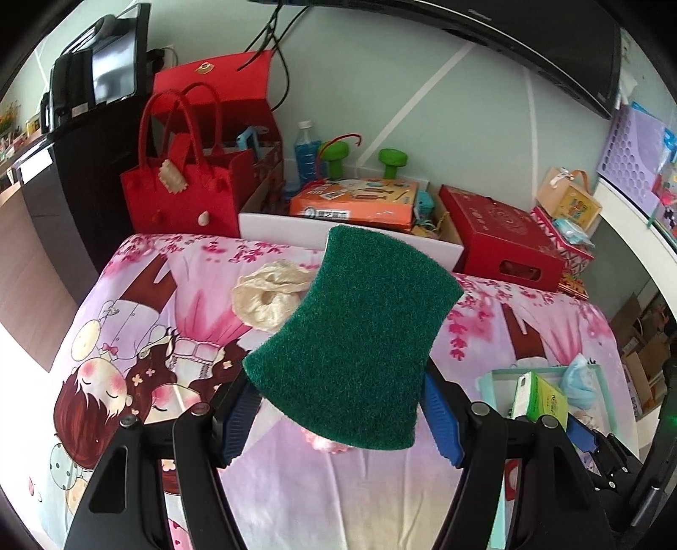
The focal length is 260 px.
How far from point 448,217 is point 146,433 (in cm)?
57.6

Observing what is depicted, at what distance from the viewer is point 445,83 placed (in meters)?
0.441

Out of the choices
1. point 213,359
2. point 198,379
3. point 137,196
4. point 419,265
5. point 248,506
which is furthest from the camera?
point 137,196

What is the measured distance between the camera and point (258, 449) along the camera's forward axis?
20.7 centimetres

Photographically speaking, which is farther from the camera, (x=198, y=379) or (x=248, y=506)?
(x=198, y=379)

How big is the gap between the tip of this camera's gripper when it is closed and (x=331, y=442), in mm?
134

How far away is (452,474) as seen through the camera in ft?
0.672

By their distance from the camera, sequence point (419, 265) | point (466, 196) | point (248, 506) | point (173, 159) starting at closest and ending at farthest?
point (419, 265) → point (248, 506) → point (173, 159) → point (466, 196)

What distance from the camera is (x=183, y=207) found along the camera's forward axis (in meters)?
0.420

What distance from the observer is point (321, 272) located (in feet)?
0.384

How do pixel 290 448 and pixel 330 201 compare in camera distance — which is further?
pixel 330 201

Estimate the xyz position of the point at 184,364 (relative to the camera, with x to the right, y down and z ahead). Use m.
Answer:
(-0.175, 0.083, 0.254)

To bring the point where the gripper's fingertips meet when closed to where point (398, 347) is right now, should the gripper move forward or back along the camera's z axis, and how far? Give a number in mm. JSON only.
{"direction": "back", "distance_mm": 27}

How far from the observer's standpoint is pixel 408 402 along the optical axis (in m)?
0.095

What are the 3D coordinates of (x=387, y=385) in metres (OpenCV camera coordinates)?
(0.020, 0.037, 0.097)

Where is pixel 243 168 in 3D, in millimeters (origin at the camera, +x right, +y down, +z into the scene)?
(-166, -219, 405)

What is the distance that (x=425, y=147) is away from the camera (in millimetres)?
575

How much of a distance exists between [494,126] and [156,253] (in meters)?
0.825

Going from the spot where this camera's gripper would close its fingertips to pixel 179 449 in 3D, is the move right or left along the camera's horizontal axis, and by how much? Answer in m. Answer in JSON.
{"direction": "left", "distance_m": 0.045}

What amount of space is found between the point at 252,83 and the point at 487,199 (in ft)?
2.169

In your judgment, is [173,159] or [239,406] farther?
[173,159]

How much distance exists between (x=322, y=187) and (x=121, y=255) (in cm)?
42.7

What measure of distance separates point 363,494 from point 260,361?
0.647 ft

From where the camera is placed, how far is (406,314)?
110 millimetres

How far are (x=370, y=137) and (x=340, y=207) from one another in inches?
10.98

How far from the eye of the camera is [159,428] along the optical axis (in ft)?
0.214

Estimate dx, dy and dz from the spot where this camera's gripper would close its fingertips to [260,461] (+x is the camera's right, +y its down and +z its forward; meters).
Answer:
(-0.073, 0.126, 0.069)
